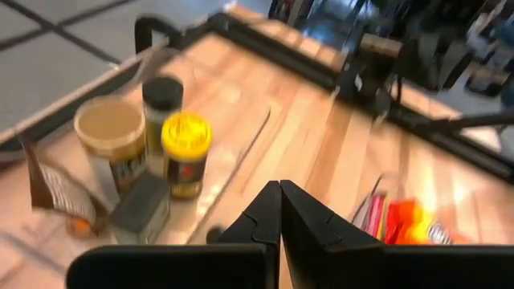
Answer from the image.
| greater camera distance (the brown packet at (x=61, y=196), the tan-lidded jar at (x=109, y=120)) | the tan-lidded jar |
| estimated width of the yellow-lidded jar at (x=186, y=136) | 3.9 cm |
| the yellow-lidded jar at (x=186, y=136) camera distance | 24.9 cm |
